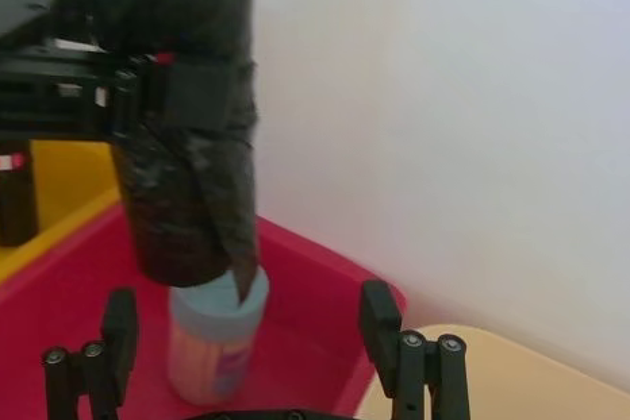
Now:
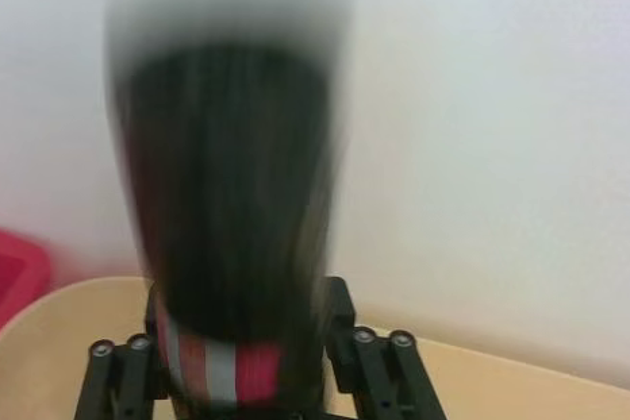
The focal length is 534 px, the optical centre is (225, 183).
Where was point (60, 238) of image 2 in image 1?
[406, 290]
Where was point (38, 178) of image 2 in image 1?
[412, 240]
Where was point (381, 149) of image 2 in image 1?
out of view
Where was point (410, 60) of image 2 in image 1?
out of view
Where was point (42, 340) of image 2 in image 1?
hidden
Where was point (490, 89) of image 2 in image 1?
out of view
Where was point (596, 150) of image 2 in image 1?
out of view
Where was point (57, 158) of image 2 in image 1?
[440, 228]
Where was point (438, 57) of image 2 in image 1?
out of view
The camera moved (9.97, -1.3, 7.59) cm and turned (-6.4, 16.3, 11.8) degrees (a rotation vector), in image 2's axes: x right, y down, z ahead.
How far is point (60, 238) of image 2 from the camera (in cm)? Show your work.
Match in image 1: (406, 290)
Lens distortion: small
Corrected for the turn = (406, 290) rotated by (6.4, -16.3, -11.8) degrees = (258, 204)
Disparity in x = 258 - 60 = 198 px
Pixels from centre = 258 - 225 = 33 px
Depth = (focal length · move right - pixels from centre · move ahead) / disparity = (534 · 9.97 - 33 · 7.59) / 198 = (5323.98 - 250.47) / 198 = 5073.51 / 198 = 25.6 cm
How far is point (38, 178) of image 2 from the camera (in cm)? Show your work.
Match in image 1: (412, 240)
Lens distortion: small
Corrected for the turn = (412, 240) rotated by (6.4, -16.3, -11.8) degrees = (255, 157)
Disparity in x = 255 - 38 = 217 px
Pixels from centre = 255 - 225 = 30 px
Depth = (focal length · move right - pixels from centre · move ahead) / disparity = (534 · 9.97 - 30 · 7.59) / 217 = (5323.98 - 227.7) / 217 = 5096.28 / 217 = 23.5 cm
